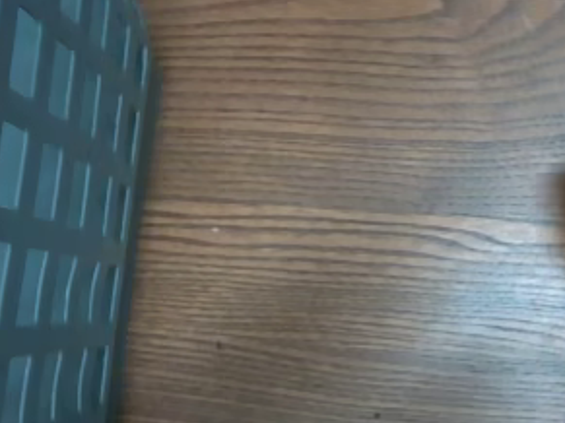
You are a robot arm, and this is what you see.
[INFO] depth at the spot at pixel x=202, y=198 (m): 0.356
[INFO] depth at the spot at pixel x=538, y=51 (m): 0.328
[INFO] depth at the spot at pixel x=33, y=45 (m): 0.229
[INFO] depth at the spot at pixel x=96, y=68 (m): 0.276
[INFO] depth at the spot at pixel x=546, y=65 (m): 0.326
[INFO] depth at the spot at pixel x=177, y=216 (m): 0.358
